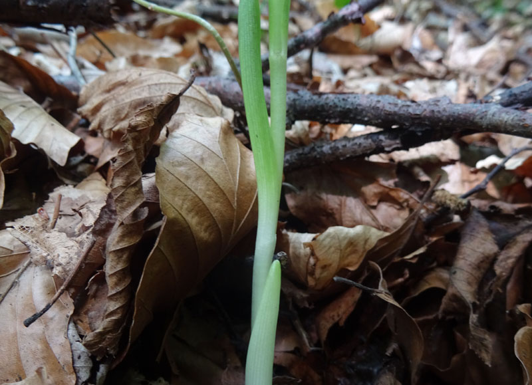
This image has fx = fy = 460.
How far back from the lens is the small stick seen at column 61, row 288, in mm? 101 millimetres
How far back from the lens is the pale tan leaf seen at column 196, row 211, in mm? 111 millimetres
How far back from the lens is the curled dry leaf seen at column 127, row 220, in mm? 104 millimetres
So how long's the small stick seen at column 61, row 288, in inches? 0.9 inches
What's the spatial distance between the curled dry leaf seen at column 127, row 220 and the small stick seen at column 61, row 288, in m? 0.020 metres
